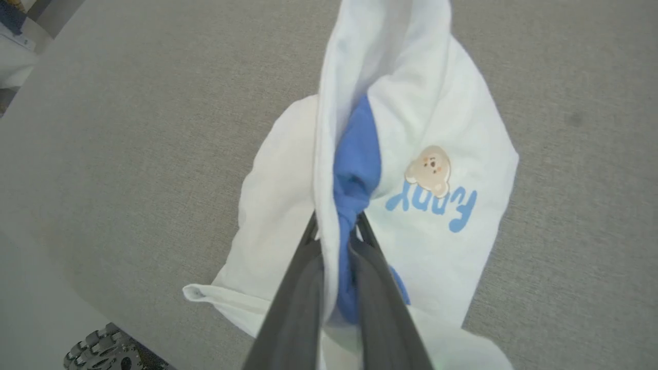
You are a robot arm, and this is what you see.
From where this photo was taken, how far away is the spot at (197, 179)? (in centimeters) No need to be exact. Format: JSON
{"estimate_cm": 24}

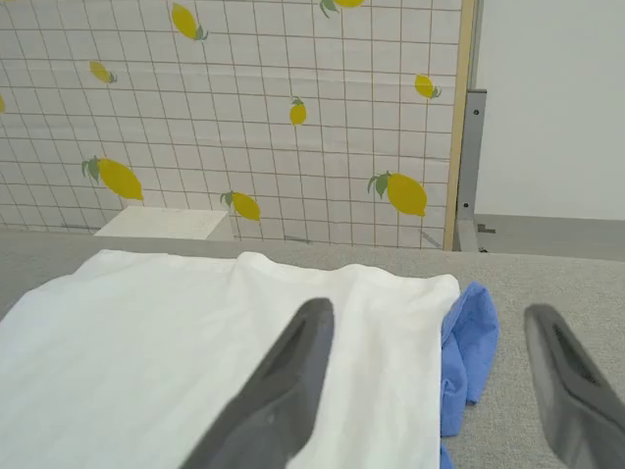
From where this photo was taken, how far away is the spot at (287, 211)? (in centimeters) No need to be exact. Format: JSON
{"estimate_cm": 105}

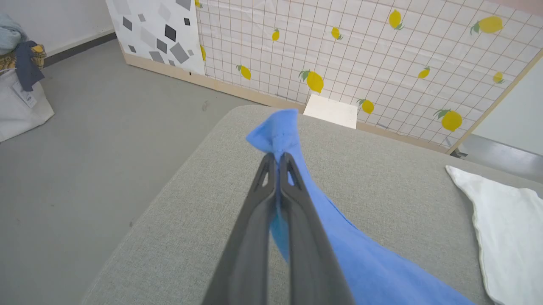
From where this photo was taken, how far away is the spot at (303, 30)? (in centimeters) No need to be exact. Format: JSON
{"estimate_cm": 82}

